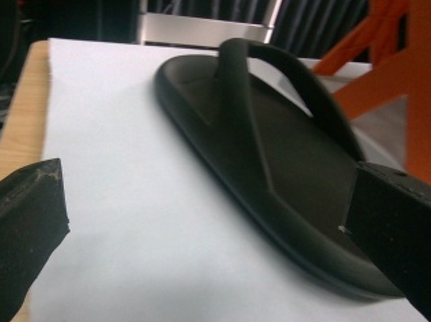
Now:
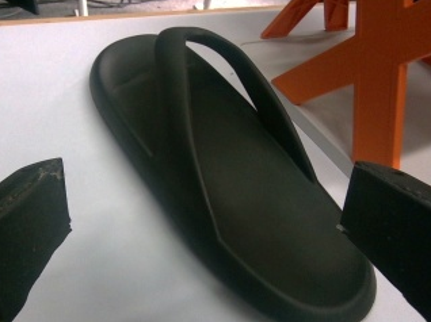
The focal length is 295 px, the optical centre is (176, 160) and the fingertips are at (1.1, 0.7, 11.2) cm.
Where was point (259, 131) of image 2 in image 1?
[313, 130]
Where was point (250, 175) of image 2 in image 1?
[303, 157]
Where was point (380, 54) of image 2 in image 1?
out of view
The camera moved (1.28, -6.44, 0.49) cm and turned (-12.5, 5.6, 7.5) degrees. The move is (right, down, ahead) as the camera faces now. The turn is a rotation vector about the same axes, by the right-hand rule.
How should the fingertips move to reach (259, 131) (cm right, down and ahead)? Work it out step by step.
Match in image 1: (313, 130)
Lens distortion: small
Corrected for the turn = (313, 130) rotated by (12.5, -5.6, -7.5) degrees = (276, 49)
Shift in y = 49 - 131 = -82 px
Pixels from centre = 49 - 160 = -111 px
Depth = (focal length × move down - pixels from centre × move ahead) / shift = (295 × (-6.44) - (-111) × 0.49) / (-82) = (-1899.8 - (-54.39)) / (-82) = -1845.41 / (-82) = 22.5 cm
Right of the camera = (x - centre x) × depth / focal length = (259 - 176) × 22.5 / 295 = 6.3 cm
Down from the camera = (y - centre y) × depth / focal length = (131 - 160) × 22.5 / 295 = -2.2 cm
From the fingertips = (right, down, depth) - fingertips = (6.3, -2.2, 22.5) - (1.1, 0.7, 11.2) = (5.2, -2.9, 11.3) cm
Between the fingers? no
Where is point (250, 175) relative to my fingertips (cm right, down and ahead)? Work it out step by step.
Match in image 1: (303, 157)
Lens distortion: small
Corrected for the turn = (303, 157) rotated by (12.5, -5.6, -7.5) degrees = (268, 78)
Shift in y = 78 - 175 = -97 px
Pixels from centre = 78 - 160 = -82 px
Depth = (focal length × move down - pixels from centre × move ahead) / shift = (295 × (-6.44) - (-82) × 0.49) / (-97) = (-1899.8 - (-40.18)) / (-97) = -1859.62 / (-97) = 19.2 cm
Right of the camera = (x - centre x) × depth / focal length = (250 - 176) × 19.2 / 295 = 4.8 cm
Down from the camera = (y - centre y) × depth / focal length = (175 - 160) × 19.2 / 295 = 1.0 cm
From the fingertips = (right, down, depth) - fingertips = (4.8, 1.0, 19.2) - (1.1, 0.7, 11.2) = (3.7, 0.3, 8.0) cm
Between the fingers? no
